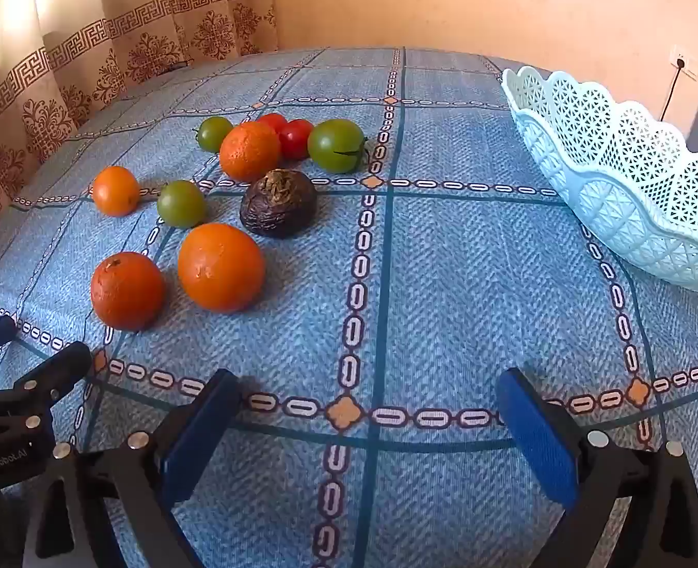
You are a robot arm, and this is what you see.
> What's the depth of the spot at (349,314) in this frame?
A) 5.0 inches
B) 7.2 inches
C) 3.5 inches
A
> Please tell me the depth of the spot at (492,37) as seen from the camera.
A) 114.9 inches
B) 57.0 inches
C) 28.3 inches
C
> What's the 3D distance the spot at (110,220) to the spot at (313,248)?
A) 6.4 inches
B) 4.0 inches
A
